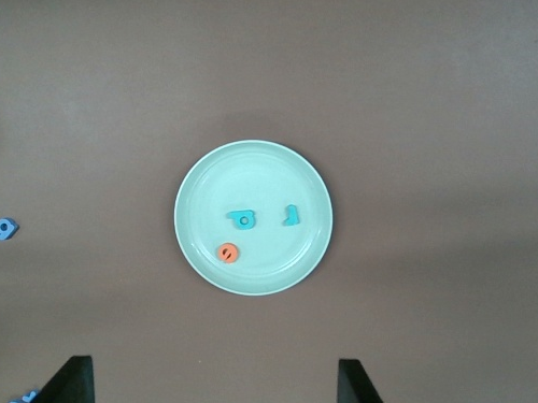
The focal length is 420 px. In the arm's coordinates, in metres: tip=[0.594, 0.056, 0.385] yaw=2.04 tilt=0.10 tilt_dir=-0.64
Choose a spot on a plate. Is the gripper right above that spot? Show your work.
Plate: pixel (252, 204)
Spot straight below the gripper: (262, 215)
Error right in the picture ≈ -0.012 m
Error up in the picture ≈ 0.013 m
Picture right, in the arm's axes = (cos(yaw), sin(yaw)) = (cos(2.04), sin(2.04)) = (-0.452, 0.892)
Picture up, in the arm's axes = (-sin(yaw), cos(yaw)) = (-0.892, -0.452)
Move = error right * picture right + error up * picture up = -0.012 * (-0.452, 0.892) + 0.013 * (-0.892, -0.452) = (-0.006, -0.017) m
New position = tip + move = (0.594, 0.056) + (-0.006, -0.017) = (0.588, 0.039) m
Distance to move = sqrt((-0.006)^2 + (-0.017)^2) = 0.018 m
Lined up (within 0.02 m)? 0.018 < 0.02, so yes
